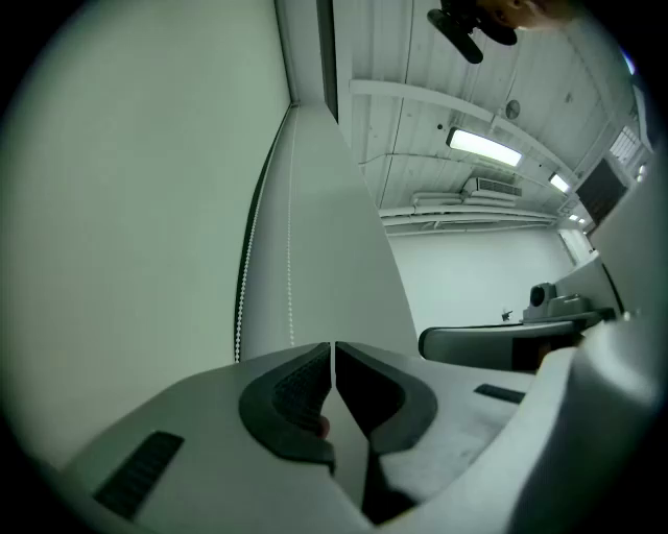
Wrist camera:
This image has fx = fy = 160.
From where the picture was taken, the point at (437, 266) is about 1993 mm away.
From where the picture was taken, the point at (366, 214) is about 272 mm away.
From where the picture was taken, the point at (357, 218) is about 269 mm away.
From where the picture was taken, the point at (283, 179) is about 333 mm away.
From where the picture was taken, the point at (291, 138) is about 447 mm away.
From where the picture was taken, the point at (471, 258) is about 1989 mm away.
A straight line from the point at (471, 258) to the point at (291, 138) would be 2749 mm long.
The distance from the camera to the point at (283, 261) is 238 mm.
